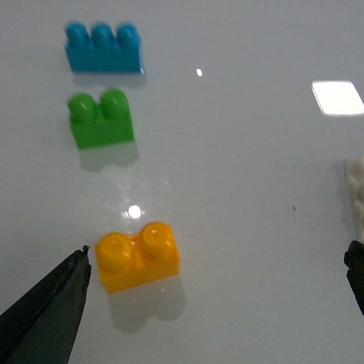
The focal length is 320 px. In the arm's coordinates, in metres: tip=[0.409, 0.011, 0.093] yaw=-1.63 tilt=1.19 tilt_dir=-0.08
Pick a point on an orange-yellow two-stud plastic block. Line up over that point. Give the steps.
Orange-yellow two-stud plastic block: at (137, 257)
Going straight down, the gripper lands at: (175, 348)
Gap right in the image ≈ -0.033 m
Gap up in the image ≈ 0.053 m
Image right, in the arm's axes = (cos(yaw), sin(yaw)) = (cos(-1.63), sin(-1.63)) = (-0.059, -0.998)
Image up, in the arm's axes = (-sin(yaw), cos(yaw)) = (0.998, -0.059)
Move = gap right × image right + gap up × image up = -0.033 × (-0.059, -0.998) + 0.053 × (0.998, -0.059) = (0.055, 0.030) m
New position = tip + move = (0.409, 0.011) + (0.055, 0.030) = (0.464, 0.041) m
Distance to move = √(0.055² + 0.030²) = 0.063 m
Lined up to begin with (within 0.02 m)? 0.063 ≥ 0.02, so no
